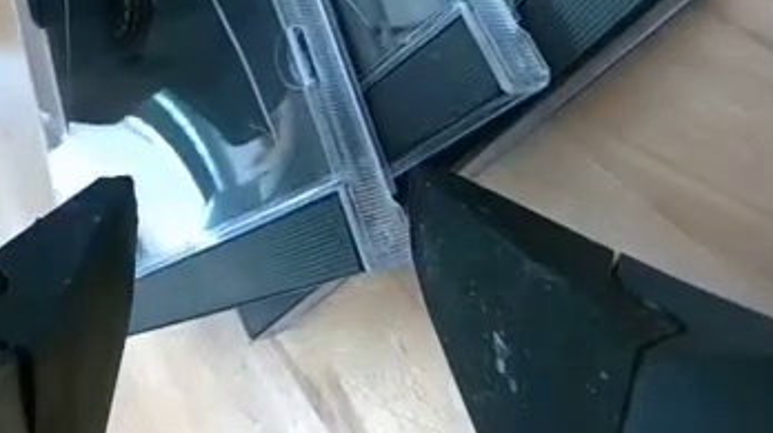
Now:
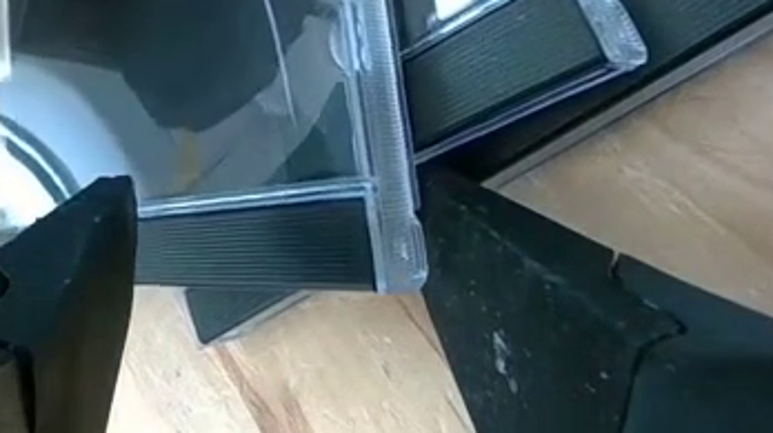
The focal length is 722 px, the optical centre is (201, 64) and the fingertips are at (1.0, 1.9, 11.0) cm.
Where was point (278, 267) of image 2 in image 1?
[292, 264]
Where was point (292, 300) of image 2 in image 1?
[321, 294]
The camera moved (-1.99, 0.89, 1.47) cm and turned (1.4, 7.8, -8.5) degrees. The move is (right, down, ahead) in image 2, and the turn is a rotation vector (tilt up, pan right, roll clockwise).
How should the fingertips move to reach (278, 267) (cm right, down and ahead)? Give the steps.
Match in image 1: (292, 264)
Lens distortion: small
Corrected for the turn = (292, 264) rotated by (-1.4, -7.8, 8.5) degrees = (162, 286)
Disparity in x = 162 - 278 = -116 px
Pixels from centre = 162 - 201 = -39 px
Depth = (focal length * move right - pixels from centre * move ahead) / disparity = (722 * (-1.99) - (-39) * 1.47) / (-116) = (-1436.78 - (-57.33)) / (-116) = -1379.45 / (-116) = 11.9 cm
Right of the camera = (x - centre x) * depth / focal length = (278 - 201) * 11.9 / 722 = 1.3 cm
Down from the camera = (y - centre y) * depth / focal length = (267 - 64) * 11.9 / 722 = 3.3 cm
Offset = (right, down, depth) - fingertips = (1.3, 3.3, 11.9) - (1.0, 1.9, 11.0) = (0.3, 1.4, 0.9) cm
Would the fingertips close on that exact spot? maybe
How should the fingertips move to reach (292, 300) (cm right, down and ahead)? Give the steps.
Match in image 1: (321, 294)
Lens distortion: small
Corrected for the turn = (321, 294) rotated by (-1.4, -7.8, 8.5) degrees = (186, 319)
Disparity in x = 186 - 292 = -106 px
Pixels from centre = 186 - 201 = -15 px
Depth = (focal length * move right - pixels from centre * move ahead) / disparity = (722 * (-1.99) - (-15) * 1.47) / (-106) = (-1436.78 - (-22.05)) / (-106) = -1414.73 / (-106) = 13.3 cm
Right of the camera = (x - centre x) * depth / focal length = (292 - 201) * 13.3 / 722 = 1.7 cm
Down from the camera = (y - centre y) * depth / focal length = (300 - 64) * 13.3 / 722 = 4.3 cm
Offset = (right, down, depth) - fingertips = (1.7, 4.3, 13.3) - (1.0, 1.9, 11.0) = (0.7, 2.4, 2.3) cm
Would the fingertips close on that exact spot? no
